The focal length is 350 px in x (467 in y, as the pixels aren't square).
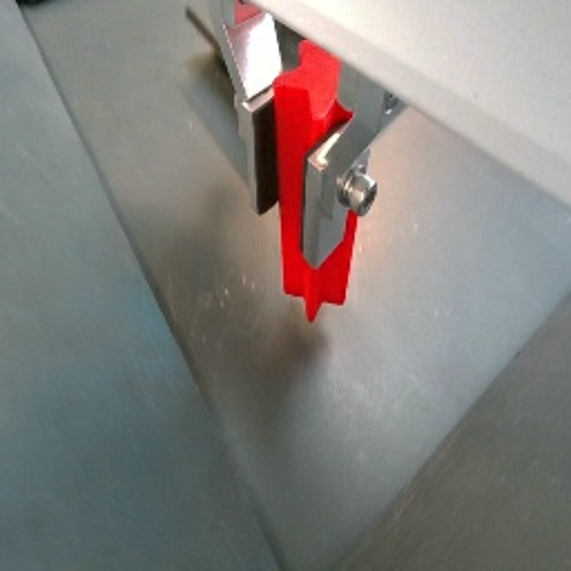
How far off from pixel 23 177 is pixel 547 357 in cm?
31.2

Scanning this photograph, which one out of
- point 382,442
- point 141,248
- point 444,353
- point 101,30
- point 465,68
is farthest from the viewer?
point 101,30

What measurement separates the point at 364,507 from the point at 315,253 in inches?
4.11

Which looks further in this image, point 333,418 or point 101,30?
point 101,30

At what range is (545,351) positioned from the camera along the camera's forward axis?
0.194m

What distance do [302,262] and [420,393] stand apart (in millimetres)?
94

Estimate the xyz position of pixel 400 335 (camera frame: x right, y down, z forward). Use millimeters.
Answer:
(76, 24, 217)

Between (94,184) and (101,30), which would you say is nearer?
(94,184)

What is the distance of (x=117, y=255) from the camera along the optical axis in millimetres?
216

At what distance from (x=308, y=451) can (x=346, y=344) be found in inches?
2.14

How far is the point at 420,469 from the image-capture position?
18.5cm

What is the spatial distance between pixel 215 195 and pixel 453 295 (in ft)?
0.583

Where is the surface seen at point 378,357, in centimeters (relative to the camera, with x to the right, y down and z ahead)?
(6.0, 3.3, 21.1)

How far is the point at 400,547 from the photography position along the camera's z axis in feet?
0.499

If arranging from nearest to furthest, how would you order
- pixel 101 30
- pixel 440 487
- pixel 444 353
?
pixel 440 487
pixel 444 353
pixel 101 30

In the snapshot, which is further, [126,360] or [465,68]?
[126,360]

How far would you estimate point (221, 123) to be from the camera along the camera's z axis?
0.300 metres

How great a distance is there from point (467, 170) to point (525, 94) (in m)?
0.250

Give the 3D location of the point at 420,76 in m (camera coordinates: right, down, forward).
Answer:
(0.027, -0.030, 0.066)

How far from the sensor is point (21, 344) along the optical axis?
0.144 meters

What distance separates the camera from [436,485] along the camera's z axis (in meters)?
0.166

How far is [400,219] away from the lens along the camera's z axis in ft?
0.839

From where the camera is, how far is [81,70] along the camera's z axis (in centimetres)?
33.5
